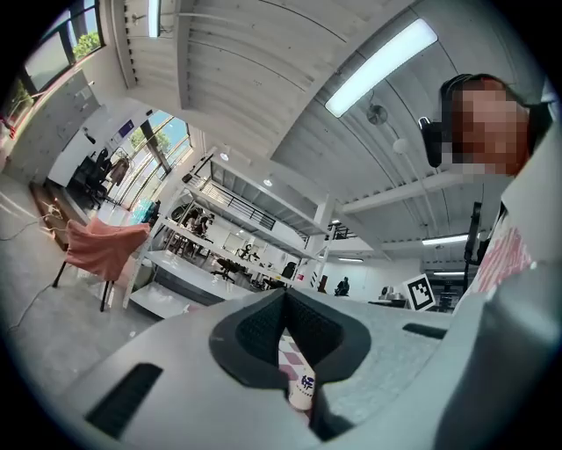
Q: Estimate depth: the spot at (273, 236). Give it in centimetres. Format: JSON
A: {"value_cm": 157.3}
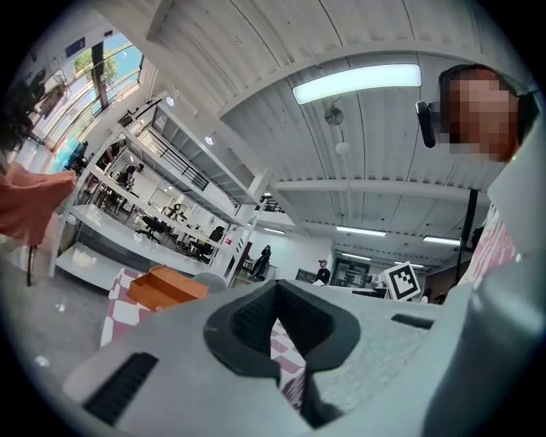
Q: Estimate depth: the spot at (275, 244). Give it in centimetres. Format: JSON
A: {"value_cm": 563.8}
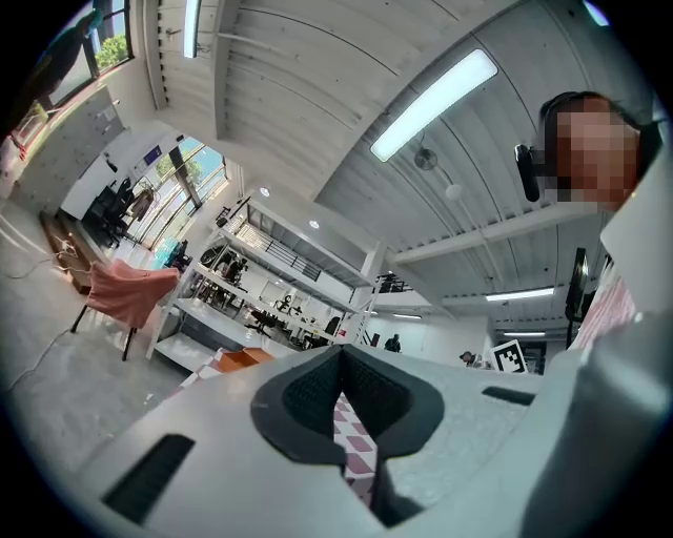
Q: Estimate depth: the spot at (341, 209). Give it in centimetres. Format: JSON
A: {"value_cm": 271.0}
